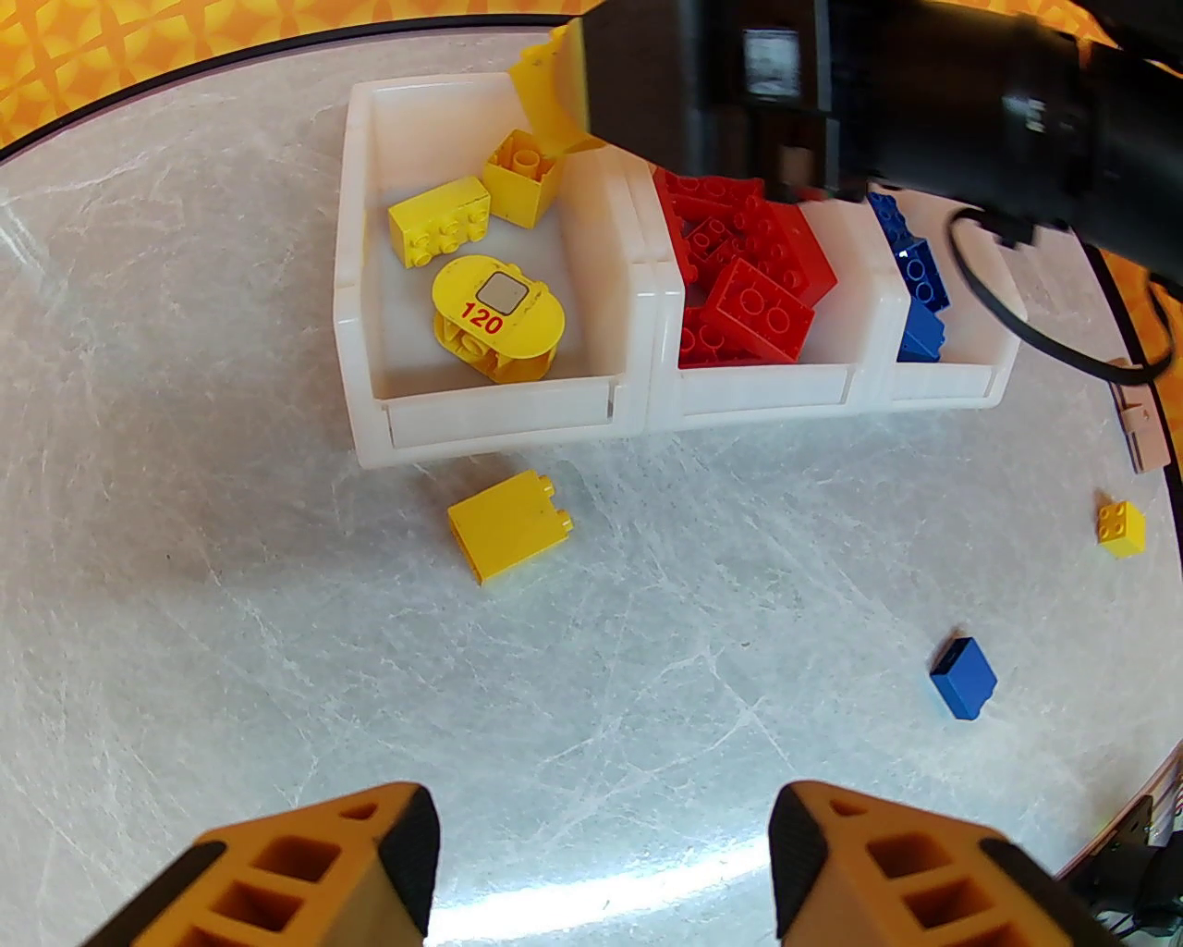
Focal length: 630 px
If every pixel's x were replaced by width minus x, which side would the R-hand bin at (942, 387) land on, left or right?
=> Left.
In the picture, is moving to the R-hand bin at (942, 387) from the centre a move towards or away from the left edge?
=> Away from.
